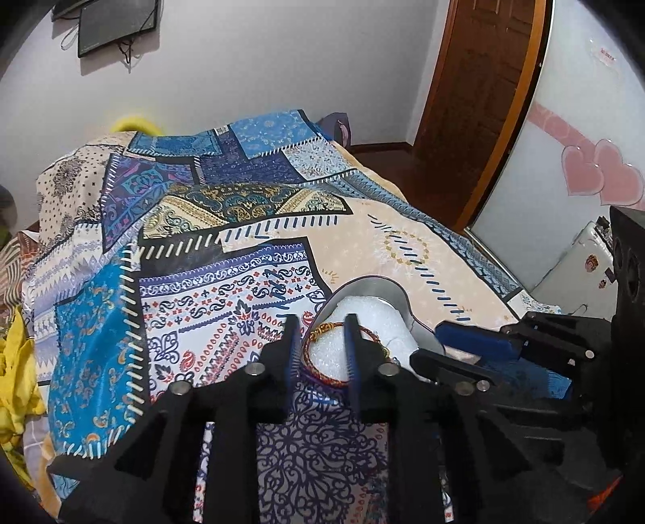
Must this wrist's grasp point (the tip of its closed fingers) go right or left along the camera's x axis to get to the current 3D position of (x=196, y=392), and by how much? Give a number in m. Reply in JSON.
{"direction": "left", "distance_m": 0.043}

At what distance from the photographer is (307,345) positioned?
158mm

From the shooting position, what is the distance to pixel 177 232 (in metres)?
0.214

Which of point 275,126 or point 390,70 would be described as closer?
point 275,126

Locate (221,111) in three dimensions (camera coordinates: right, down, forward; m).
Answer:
(-0.536, -0.781, 1.059)

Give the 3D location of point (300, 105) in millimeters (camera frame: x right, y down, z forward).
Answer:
(-135, -925, 1278)

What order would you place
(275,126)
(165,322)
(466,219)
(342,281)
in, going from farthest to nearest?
(466,219) → (275,126) → (342,281) → (165,322)

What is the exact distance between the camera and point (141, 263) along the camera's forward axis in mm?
181

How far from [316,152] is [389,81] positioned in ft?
4.692

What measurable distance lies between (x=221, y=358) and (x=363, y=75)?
5.763 ft

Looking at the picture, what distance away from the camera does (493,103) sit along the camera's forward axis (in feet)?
3.663

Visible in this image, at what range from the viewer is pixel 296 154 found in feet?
1.814

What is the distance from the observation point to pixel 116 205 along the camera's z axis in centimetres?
27.9

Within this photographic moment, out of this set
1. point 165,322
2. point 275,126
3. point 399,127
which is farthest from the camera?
point 399,127

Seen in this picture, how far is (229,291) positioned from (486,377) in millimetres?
193

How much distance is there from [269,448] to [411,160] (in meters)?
2.189

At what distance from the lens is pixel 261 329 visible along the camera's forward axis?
191 millimetres

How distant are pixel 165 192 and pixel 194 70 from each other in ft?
3.588

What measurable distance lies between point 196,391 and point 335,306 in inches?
5.20

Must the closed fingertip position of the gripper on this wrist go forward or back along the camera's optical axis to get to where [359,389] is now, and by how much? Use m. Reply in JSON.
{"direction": "back", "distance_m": 0.058}

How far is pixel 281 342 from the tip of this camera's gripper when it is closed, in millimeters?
36

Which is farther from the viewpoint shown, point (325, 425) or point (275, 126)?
point (275, 126)

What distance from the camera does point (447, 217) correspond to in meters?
1.427

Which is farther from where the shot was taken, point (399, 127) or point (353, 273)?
point (399, 127)

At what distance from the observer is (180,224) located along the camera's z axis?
220 millimetres

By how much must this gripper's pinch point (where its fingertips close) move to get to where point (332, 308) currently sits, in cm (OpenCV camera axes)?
(0.7, 0.2, 5.5)

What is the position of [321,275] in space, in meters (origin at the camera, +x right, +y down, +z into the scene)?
(-0.002, 0.015, 0.240)
